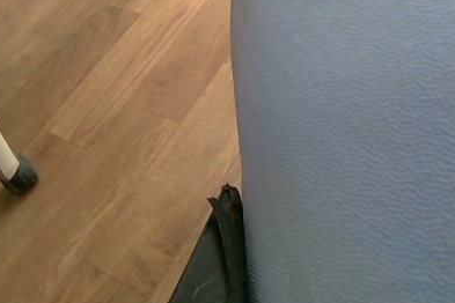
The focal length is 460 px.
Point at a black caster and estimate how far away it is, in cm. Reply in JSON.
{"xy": [24, 179], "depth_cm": 68.7}
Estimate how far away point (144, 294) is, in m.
0.559
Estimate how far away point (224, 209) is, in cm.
7.1
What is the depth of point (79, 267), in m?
0.600
